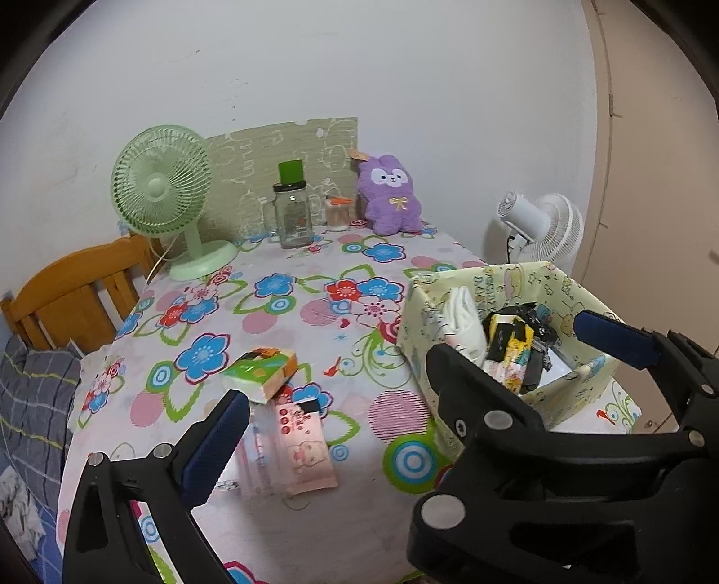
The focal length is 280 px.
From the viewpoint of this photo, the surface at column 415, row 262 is 490 mm away.
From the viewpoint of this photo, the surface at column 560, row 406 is 160 mm away.
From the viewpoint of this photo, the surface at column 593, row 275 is 911 mm away.
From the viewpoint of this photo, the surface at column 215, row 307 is 403 mm away.
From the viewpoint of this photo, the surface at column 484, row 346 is 217 mm away.
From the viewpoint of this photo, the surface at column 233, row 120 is 479 mm away.
